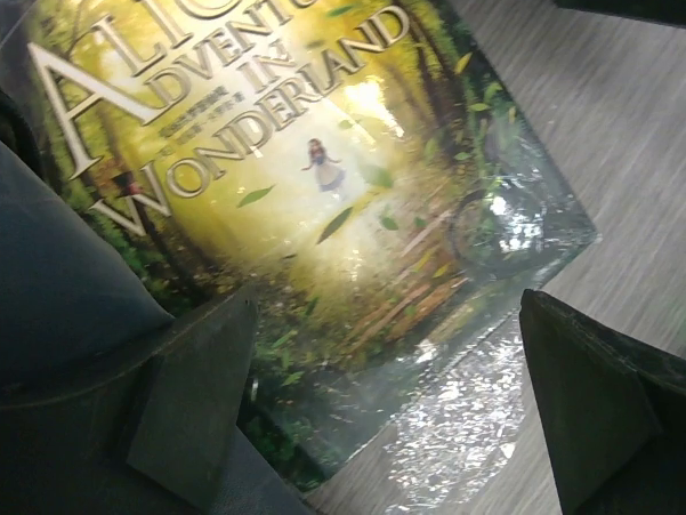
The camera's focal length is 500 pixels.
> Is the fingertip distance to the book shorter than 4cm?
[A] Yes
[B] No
B
